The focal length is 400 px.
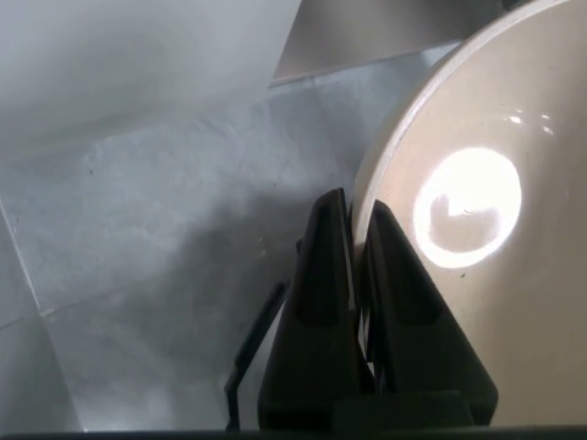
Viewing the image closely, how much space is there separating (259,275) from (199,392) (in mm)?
229

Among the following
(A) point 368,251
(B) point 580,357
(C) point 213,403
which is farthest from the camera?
(C) point 213,403

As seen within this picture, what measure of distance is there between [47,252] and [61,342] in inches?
5.62

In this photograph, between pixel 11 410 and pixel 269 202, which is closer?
pixel 11 410

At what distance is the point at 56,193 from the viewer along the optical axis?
0.627 m

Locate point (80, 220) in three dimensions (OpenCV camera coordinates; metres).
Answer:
(-0.328, 0.001, 0.637)

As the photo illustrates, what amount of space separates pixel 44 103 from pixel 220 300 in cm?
39.7

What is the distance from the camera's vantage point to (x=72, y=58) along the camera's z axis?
36.9cm

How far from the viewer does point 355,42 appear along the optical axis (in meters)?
0.666

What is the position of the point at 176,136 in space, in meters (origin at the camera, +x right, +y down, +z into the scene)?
(-0.190, -0.137, 0.668)

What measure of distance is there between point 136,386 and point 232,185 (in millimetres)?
372

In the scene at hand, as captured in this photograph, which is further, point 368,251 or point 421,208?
point 421,208

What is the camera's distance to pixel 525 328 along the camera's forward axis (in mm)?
180

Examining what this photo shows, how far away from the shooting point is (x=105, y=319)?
25.77 inches

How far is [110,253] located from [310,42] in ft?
1.515

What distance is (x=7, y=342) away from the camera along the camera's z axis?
1.776 ft

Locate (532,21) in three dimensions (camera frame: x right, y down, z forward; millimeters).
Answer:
(83, -69, 132)

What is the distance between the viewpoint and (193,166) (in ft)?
2.221

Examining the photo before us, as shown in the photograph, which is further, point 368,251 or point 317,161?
point 317,161

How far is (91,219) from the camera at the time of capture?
641 mm

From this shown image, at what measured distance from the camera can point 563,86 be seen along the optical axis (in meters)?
0.156

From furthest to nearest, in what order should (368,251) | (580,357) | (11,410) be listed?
(11,410)
(580,357)
(368,251)

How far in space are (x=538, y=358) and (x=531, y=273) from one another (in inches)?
1.61
